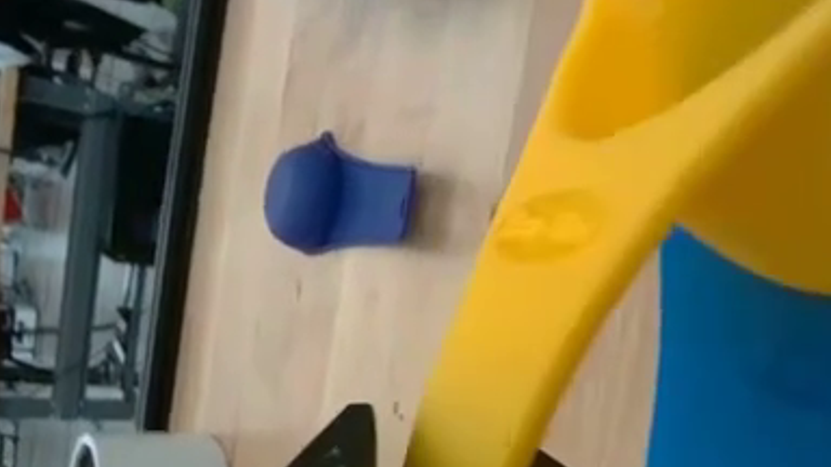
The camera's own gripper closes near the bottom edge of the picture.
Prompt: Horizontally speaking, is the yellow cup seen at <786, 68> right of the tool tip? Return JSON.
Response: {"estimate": true}

